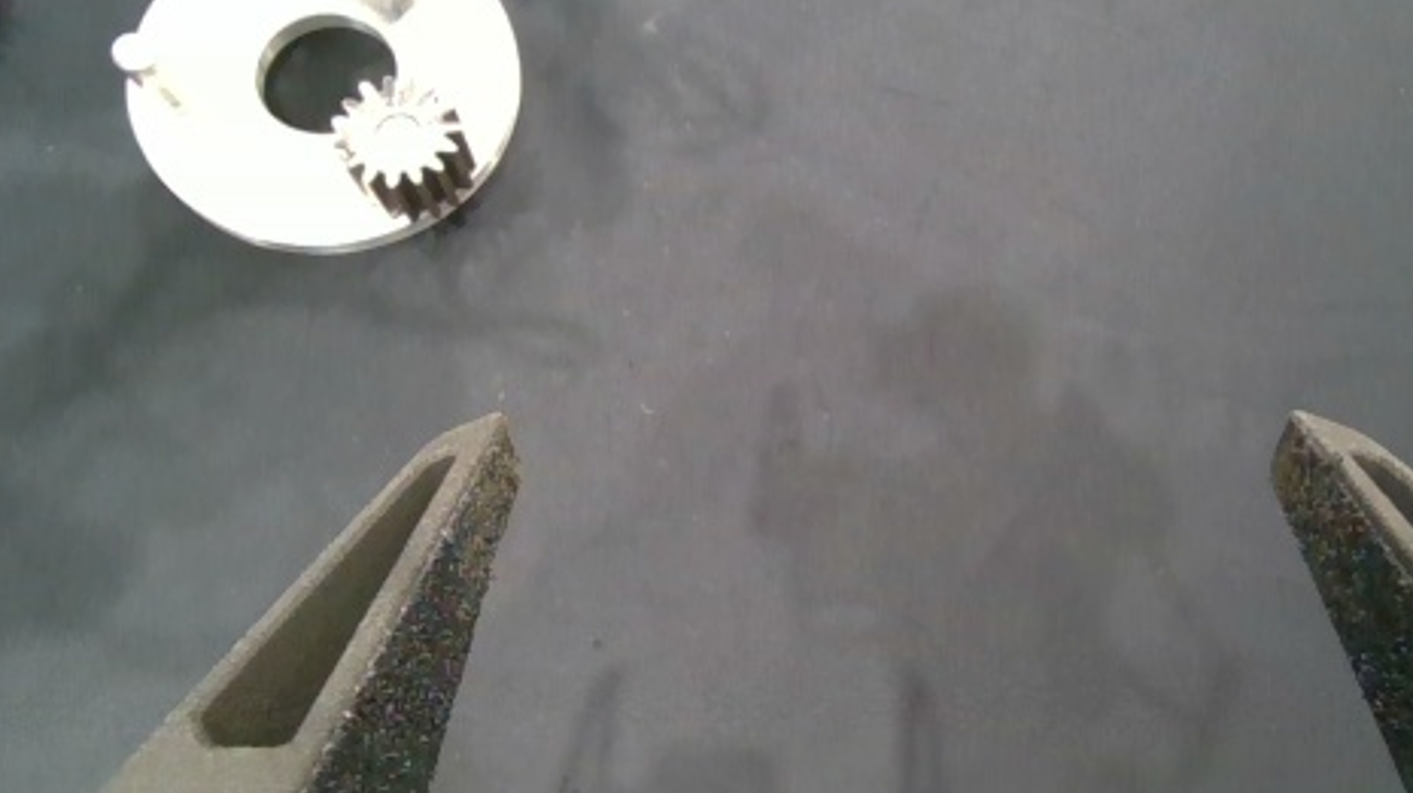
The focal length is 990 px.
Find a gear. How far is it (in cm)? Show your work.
Location: (402, 138)
Edges: (367, 191), (441, 107)
Size in the image = sqrt((441 - 367)^2 + (191 - 107)^2) = 112 px
True size ≈ 3.9 cm
Depth = focal length * true size / size in the image = 990 * 3.9 / 112 = 34.5 cm
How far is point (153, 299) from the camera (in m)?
0.345
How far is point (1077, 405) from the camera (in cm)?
36.5
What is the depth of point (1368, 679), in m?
0.106
